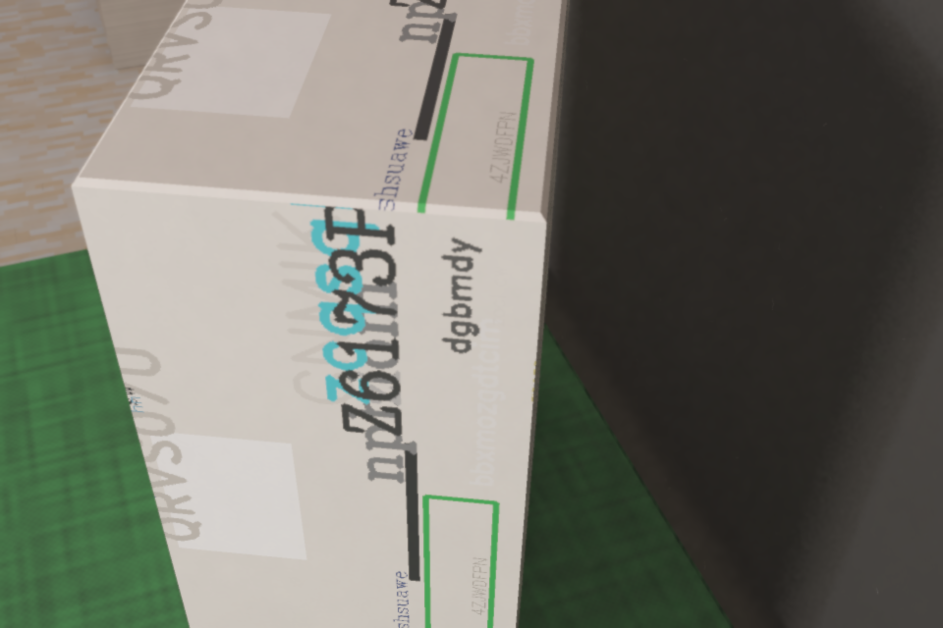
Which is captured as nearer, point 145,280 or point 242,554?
point 145,280

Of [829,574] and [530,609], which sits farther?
[530,609]

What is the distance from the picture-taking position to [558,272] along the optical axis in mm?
456

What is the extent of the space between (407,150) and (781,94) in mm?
168

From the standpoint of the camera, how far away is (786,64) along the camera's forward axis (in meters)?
0.276

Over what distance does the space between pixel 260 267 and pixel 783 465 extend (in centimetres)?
22.0

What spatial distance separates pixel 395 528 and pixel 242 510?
24 millimetres

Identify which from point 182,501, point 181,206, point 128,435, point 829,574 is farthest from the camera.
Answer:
point 128,435

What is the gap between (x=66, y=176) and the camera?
1.715 m

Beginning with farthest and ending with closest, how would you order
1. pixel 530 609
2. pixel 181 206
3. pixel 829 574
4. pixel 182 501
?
pixel 530 609
pixel 829 574
pixel 182 501
pixel 181 206

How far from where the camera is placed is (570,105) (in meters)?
0.406

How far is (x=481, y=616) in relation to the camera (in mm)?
186

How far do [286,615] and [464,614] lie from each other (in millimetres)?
30

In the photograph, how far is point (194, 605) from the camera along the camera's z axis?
19.3cm

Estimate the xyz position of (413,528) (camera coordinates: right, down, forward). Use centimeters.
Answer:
(-0.9, 3.2, 17.2)

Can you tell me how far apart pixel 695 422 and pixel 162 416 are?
0.239 meters

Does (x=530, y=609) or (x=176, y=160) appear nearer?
(x=176, y=160)

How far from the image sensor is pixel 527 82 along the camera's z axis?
0.499ft

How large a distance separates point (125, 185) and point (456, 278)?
0.040m

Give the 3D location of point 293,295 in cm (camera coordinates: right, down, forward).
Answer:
(-2.2, -0.2, 14.3)

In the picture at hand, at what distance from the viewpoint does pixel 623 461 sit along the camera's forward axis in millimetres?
376

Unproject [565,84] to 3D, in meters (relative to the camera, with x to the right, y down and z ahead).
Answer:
(0.033, -0.081, 0.406)

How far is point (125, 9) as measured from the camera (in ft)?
6.158
